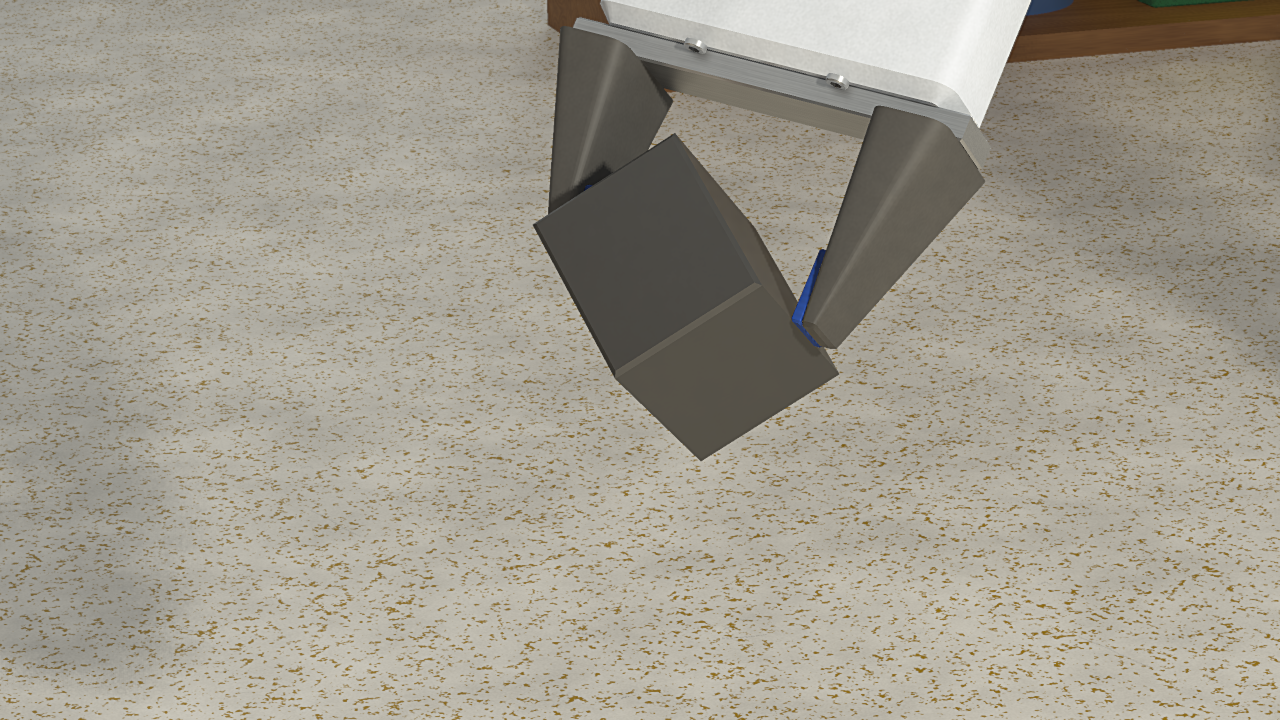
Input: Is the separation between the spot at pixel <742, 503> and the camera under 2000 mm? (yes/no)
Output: yes
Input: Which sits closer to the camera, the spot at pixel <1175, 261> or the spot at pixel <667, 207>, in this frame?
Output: Looks like the spot at pixel <667, 207>.
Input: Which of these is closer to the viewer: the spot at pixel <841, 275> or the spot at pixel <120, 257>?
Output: The spot at pixel <841, 275>, it seems.
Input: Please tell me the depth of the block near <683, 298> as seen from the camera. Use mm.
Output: That's 696 mm.
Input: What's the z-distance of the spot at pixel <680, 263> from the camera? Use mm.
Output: It's 699 mm away.
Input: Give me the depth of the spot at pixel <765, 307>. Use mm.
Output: About 700 mm.
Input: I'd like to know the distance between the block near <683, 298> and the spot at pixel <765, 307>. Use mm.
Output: About 17 mm, straight-line.
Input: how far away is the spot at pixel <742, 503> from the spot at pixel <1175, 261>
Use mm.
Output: The distance is about 378 mm.
